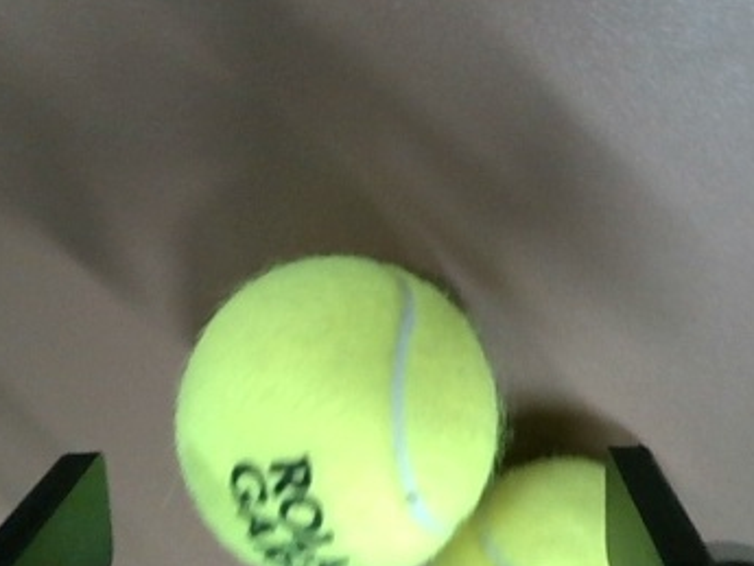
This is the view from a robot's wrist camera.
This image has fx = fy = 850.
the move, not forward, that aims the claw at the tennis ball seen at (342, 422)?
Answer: left 2 millimetres, up 18 millimetres
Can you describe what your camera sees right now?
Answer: Two yellow-green tennis balls sit close together on a plain greyish-brown surface, one of them only partly in view. Soft shadows stretch across the surface behind them. The tips of my gripper, in black and green, show at the lower left and lower right.
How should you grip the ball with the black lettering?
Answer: Close the jaws around opposite sides of its middle and squeeze firmly enough that it doesn't roll away.
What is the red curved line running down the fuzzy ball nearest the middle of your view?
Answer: That line isn't red; it's a pale whitish seam on the ball.
